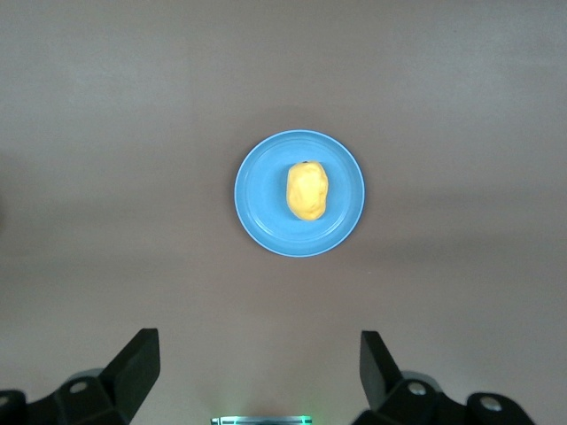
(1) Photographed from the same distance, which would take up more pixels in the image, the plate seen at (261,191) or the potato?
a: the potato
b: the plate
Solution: b
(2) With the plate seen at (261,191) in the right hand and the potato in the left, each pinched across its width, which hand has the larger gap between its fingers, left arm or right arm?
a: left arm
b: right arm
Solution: b
